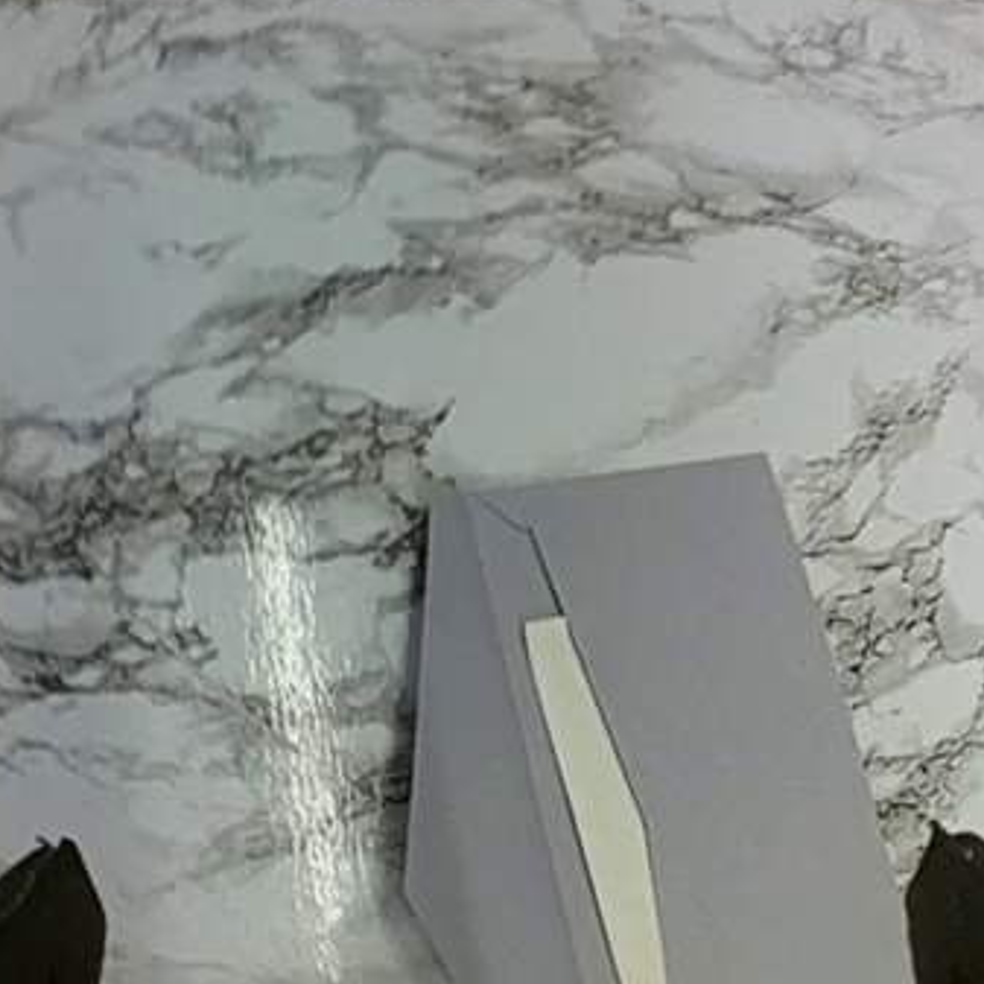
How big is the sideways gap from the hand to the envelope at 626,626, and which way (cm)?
3.8 centimeters to the right

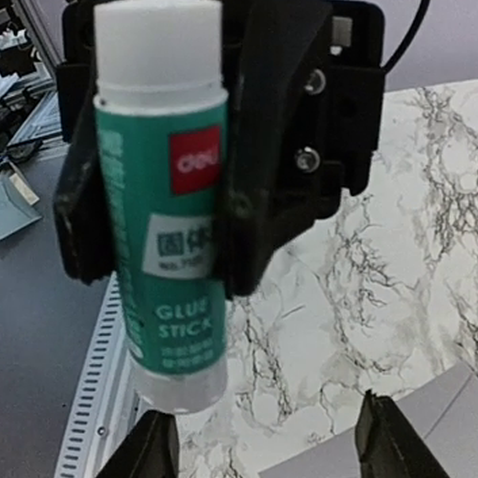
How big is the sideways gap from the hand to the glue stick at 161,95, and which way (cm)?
1.3 centimeters to the left

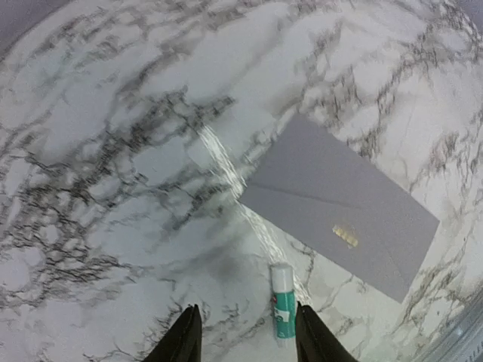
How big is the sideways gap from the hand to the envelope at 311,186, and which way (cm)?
6.2 centimeters to the right

